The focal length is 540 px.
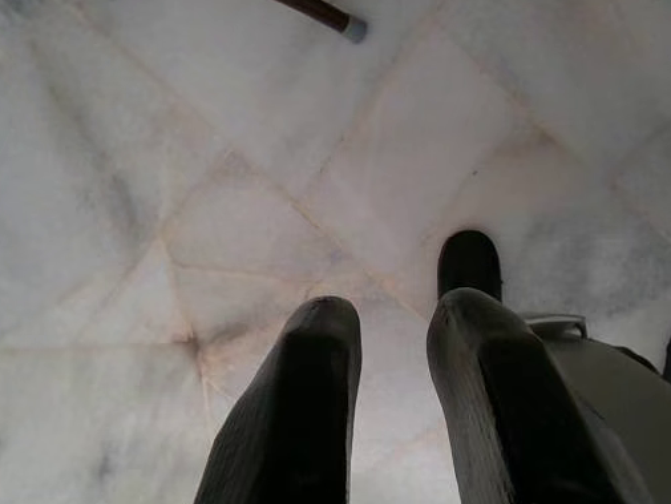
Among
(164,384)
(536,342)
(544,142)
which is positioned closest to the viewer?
(536,342)

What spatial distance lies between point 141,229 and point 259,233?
163mm

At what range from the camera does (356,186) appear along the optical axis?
681mm

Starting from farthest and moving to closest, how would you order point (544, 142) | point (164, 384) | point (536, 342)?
point (164, 384), point (544, 142), point (536, 342)

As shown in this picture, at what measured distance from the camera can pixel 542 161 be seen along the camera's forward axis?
0.644 m

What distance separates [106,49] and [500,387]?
0.803 metres

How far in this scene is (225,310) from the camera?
71.0cm

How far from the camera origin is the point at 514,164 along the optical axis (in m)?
0.649

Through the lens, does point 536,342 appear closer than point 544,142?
Yes

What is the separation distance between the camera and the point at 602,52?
24.91 inches

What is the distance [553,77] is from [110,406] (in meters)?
0.711

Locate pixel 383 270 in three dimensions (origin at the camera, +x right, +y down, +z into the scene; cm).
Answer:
(5.9, 2.3, 67.4)

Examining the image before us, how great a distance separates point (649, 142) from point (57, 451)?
0.874m

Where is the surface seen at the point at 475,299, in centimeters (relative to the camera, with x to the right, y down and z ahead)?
(2.4, 0.8, 9.1)

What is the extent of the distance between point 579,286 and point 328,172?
0.335 meters

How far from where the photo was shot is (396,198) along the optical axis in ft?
2.207

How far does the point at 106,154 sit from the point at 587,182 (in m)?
0.615

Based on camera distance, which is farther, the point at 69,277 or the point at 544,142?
the point at 69,277

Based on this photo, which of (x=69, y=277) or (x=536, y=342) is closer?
(x=536, y=342)

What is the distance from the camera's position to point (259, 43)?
0.701 metres

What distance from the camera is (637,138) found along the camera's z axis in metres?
0.628

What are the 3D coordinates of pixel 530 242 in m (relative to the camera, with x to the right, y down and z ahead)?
(0.235, -0.011, 0.647)

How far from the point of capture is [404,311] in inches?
26.32
